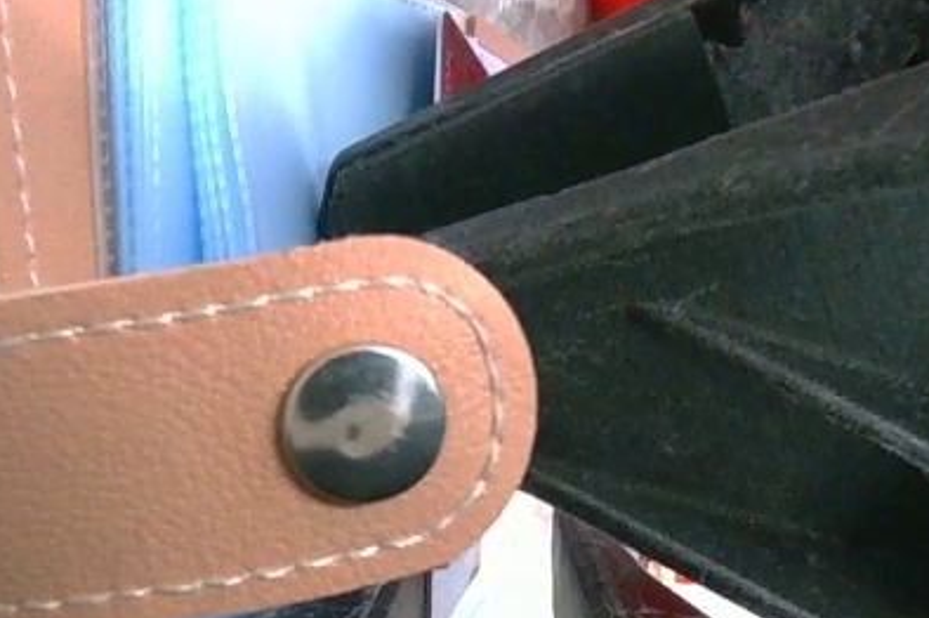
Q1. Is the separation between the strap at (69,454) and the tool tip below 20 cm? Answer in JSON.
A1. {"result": true}

